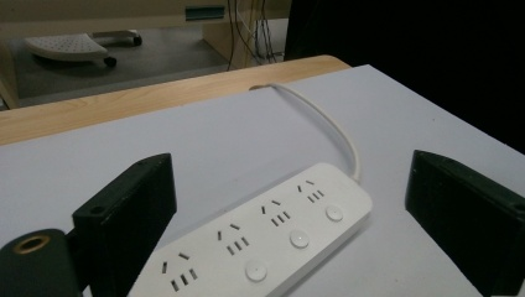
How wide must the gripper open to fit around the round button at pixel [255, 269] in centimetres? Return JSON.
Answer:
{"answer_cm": 1.5}
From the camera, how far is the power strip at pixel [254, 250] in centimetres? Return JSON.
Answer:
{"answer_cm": 19.3}
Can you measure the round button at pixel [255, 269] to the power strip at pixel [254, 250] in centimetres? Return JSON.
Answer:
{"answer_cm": 1.4}
